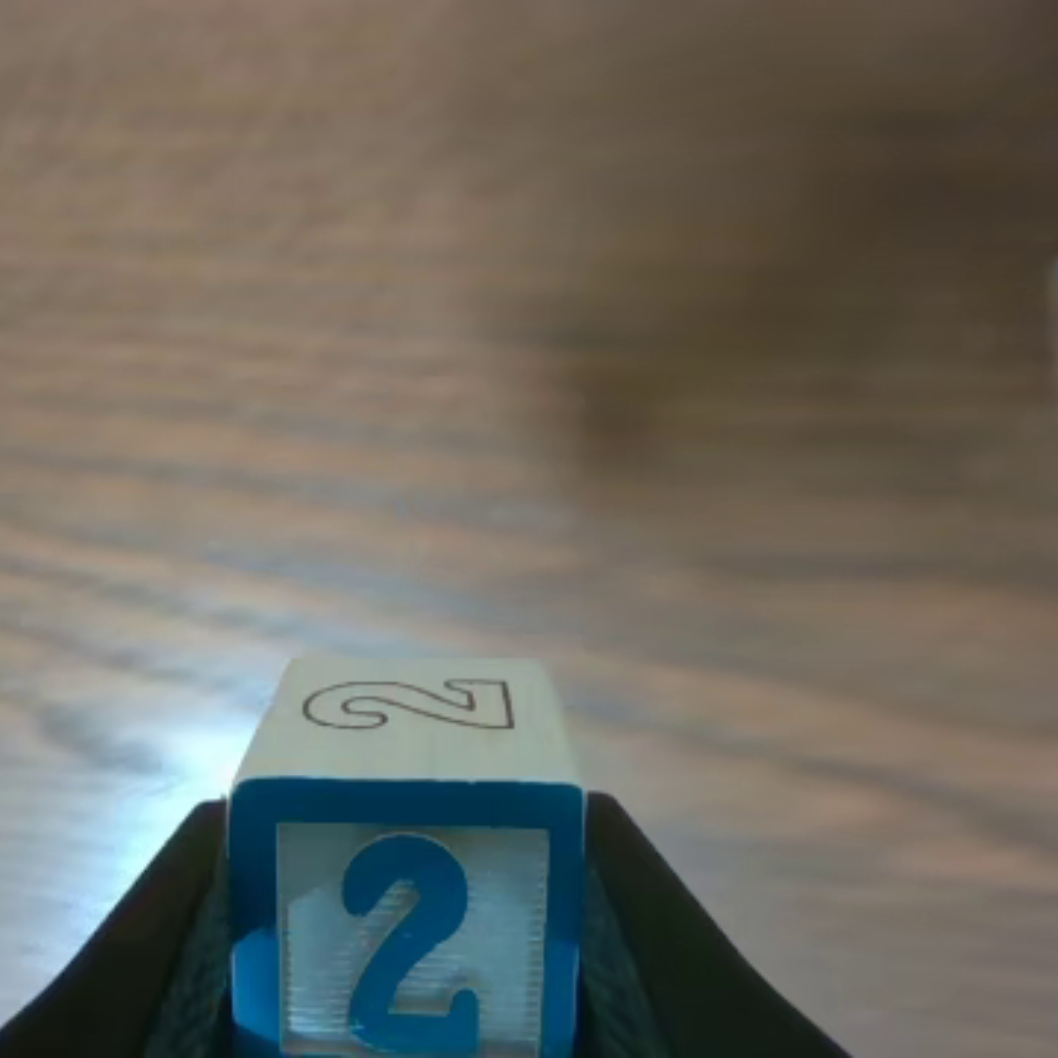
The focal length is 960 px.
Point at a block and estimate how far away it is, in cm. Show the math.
Position in the image: (407, 806)
Opposite edges: (230, 858), (583, 858)
Apparent size = 583 − 230 = 353 px
Real size ≈ 2.8 cm
Depth = focal length × real size / apparent size = 960 × 2.8 / 353 = 7.6 cm
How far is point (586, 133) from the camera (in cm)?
17.1
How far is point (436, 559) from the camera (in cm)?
18.1
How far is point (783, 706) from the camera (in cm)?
16.9
